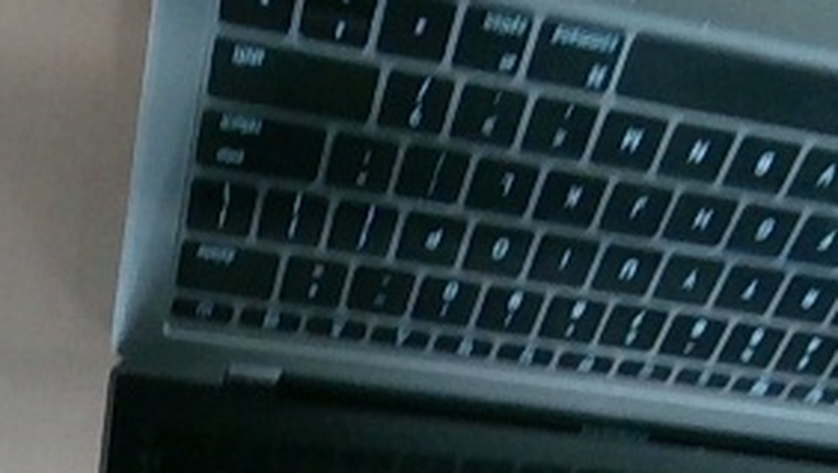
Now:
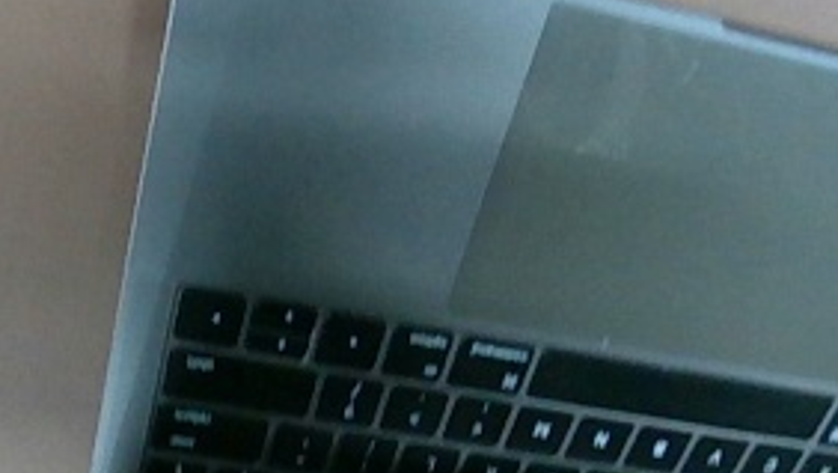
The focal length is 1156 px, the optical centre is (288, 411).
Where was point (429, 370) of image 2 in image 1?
[505, 63]
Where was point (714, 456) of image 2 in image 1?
[826, 174]
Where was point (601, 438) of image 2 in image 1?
[699, 151]
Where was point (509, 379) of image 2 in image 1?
[596, 74]
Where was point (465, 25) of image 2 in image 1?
out of view
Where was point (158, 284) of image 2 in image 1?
out of view
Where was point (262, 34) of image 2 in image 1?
out of view
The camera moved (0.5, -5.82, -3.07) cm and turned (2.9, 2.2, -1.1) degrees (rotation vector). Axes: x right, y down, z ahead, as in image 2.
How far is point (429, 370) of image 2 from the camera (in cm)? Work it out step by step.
In image 1: (505, 63)
Lens distortion: small
Without the rotation = (505, 63) rotated by (-2.9, -2.2, 1.1) degrees = (463, 132)
Shift in y = 132 − 370 = -238 px
Pixels from centre = 132 − 411 = -279 px
Depth = (focal length × move down − pixels from centre × move ahead) ÷ shift = (1156 × (-5.82) − (-279) × (-3.07)) ÷ (-238) = (-6727.92 − 856.53) ÷ (-238) = -7584.45 ÷ (-238) = 31.9 cm
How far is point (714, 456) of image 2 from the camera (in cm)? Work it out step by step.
In image 1: (826, 174)
Lens distortion: small
Without the rotation = (826, 174) rotated by (-2.9, -2.2, 1.1) degrees = (772, 247)
Shift in y = 247 − 456 = -209 px
Pixels from centre = 247 − 411 = -164 px
Depth = (focal length × move down − pixels from centre × move ahead) ÷ shift = (1156 × (-5.82) − (-164) × (-3.07)) ÷ (-209) = (-6727.92 − 503.48) ÷ (-209) = -7231.4 ÷ (-209) = 34.6 cm
